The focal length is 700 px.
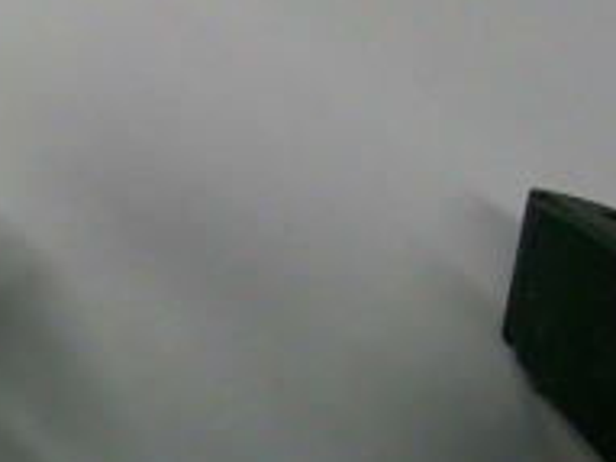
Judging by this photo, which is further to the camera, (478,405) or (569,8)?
(569,8)

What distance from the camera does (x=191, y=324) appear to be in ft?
0.335

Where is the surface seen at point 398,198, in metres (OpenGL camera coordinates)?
(0.014, 0.005, -0.117)

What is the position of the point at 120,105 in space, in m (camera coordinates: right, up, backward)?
(-0.032, 0.021, -0.115)

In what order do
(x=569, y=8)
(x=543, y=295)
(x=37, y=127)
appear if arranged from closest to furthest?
(x=543, y=295) → (x=37, y=127) → (x=569, y=8)

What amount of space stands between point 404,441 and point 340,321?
18 mm

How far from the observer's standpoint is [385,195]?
0.117 metres

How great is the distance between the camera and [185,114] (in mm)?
117

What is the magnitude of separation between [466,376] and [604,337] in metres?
0.030

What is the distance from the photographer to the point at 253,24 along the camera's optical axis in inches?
5.01

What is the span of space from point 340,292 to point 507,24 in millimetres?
64

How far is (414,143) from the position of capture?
12.2cm

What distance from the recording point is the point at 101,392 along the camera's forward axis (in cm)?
9.6

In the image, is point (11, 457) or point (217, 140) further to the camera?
point (217, 140)

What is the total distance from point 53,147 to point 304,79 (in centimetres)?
4.5

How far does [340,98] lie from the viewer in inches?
4.86

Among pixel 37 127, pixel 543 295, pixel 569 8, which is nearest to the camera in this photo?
pixel 543 295

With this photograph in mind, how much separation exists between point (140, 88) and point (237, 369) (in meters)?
0.051

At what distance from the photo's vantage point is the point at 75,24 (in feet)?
0.396

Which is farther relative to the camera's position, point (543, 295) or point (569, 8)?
point (569, 8)

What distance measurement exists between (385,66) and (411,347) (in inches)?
1.98

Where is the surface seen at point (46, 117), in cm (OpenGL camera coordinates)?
(-4.4, 1.9, -11.2)

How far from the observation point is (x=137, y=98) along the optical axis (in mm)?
116
